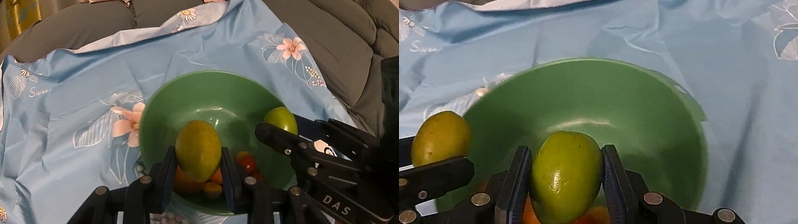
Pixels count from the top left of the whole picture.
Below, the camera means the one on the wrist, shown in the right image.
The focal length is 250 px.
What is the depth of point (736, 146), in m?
0.217
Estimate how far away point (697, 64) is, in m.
0.337
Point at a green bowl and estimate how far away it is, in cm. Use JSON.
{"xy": [608, 103], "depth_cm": 25.2}
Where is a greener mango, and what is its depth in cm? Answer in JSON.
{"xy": [565, 179], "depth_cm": 9.7}
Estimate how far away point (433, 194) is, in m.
0.106
